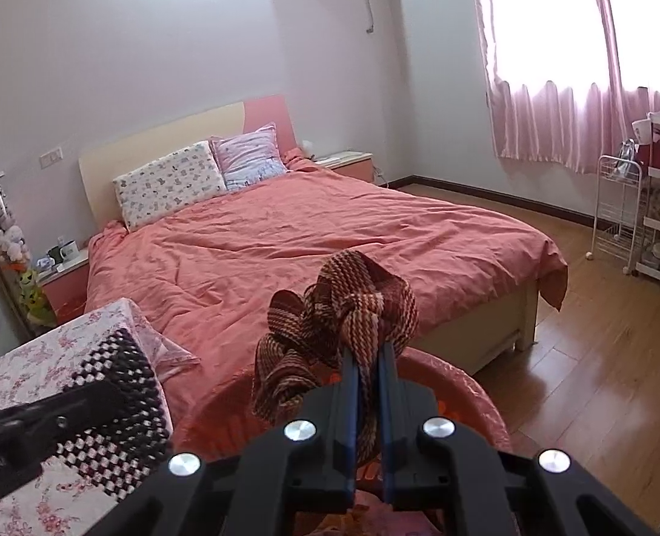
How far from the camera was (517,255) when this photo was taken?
0.959 m

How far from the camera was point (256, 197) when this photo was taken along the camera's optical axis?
1979 millimetres

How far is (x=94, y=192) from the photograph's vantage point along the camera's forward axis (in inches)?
78.94

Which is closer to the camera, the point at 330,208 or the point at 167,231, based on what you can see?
the point at 330,208

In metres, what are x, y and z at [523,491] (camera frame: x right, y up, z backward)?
(0.041, -0.049, -0.062)

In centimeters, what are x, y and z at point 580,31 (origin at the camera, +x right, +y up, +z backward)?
(133.9, 133.2, -139.5)

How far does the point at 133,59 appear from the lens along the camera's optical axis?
193.7cm

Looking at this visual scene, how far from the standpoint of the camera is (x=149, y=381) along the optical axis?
16.3 cm

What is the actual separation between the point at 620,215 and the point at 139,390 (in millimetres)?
2283

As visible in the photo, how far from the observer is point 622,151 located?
1326 mm

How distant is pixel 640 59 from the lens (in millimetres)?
1154

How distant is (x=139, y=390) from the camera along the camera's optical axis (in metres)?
0.157

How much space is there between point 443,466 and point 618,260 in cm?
207.6

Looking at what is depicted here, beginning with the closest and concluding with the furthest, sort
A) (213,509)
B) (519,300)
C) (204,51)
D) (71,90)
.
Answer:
(213,509)
(519,300)
(71,90)
(204,51)

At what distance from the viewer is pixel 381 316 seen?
0.420 feet

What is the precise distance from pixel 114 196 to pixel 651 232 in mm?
3063

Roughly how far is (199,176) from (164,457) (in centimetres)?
224.7

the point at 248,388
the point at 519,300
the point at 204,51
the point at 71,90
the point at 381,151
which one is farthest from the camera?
the point at 381,151

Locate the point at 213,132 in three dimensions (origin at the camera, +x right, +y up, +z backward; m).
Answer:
(-0.790, 0.890, -2.275)

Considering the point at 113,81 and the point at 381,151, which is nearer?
the point at 113,81

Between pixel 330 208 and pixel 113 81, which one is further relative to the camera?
pixel 113 81

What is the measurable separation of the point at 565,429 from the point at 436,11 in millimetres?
2820

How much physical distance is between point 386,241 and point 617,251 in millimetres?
1399
